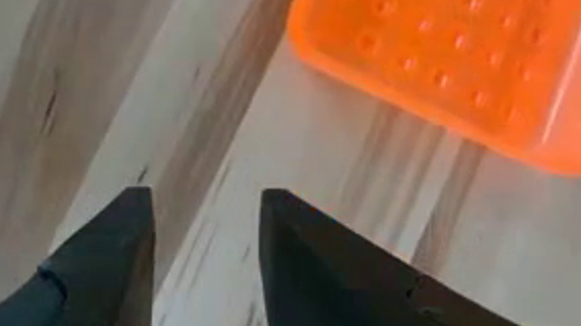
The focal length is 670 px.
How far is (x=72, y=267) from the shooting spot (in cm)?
7.3

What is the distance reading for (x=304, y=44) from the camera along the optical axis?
0.26 metres

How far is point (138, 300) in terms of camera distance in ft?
0.27

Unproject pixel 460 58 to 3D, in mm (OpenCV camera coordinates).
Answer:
(66, -43, 282)

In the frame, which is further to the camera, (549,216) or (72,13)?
(549,216)

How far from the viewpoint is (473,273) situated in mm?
293

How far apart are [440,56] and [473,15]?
0.074ft

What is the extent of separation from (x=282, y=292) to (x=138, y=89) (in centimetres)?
16.0

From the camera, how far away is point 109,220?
3.49 inches

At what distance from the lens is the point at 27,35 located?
0.22 meters

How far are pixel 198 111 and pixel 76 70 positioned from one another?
4.8 cm

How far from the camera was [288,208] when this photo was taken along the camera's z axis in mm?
99

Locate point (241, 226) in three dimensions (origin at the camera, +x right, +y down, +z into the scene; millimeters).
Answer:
(-20, 24, 257)

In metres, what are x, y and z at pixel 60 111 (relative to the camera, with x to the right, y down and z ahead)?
(-0.083, -0.018, 0.229)

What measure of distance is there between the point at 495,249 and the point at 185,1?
0.16 m

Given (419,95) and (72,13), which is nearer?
(72,13)

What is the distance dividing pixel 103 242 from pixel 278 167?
180 mm

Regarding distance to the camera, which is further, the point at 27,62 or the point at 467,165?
the point at 467,165

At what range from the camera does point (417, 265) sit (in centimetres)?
28.4

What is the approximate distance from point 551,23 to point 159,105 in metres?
0.17

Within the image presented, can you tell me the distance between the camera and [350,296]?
0.07 metres

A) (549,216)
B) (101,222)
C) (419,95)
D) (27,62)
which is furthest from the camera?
(549,216)

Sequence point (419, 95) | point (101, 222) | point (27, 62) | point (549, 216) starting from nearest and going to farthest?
1. point (101, 222)
2. point (27, 62)
3. point (419, 95)
4. point (549, 216)
